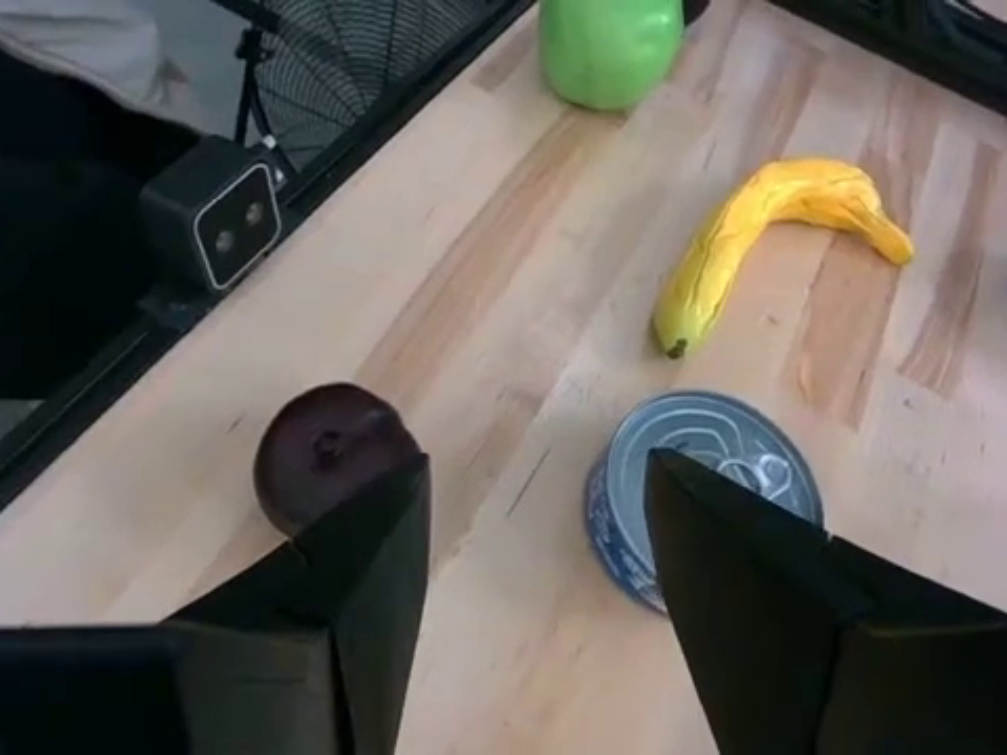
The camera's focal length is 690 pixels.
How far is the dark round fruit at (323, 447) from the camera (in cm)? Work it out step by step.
Actual size ≈ 5.0 cm
Edges: (256, 492), (388, 405)
Size in pixels = sqrt((388 - 256)^2 + (492 - 405)^2) = 158 px
Distance from the camera = focal length * actual size / size in pixels = 690 * 5.0 / 158 = 21.8 cm
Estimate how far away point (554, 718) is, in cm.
23.2
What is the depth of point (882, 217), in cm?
37.1
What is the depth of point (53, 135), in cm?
47.5
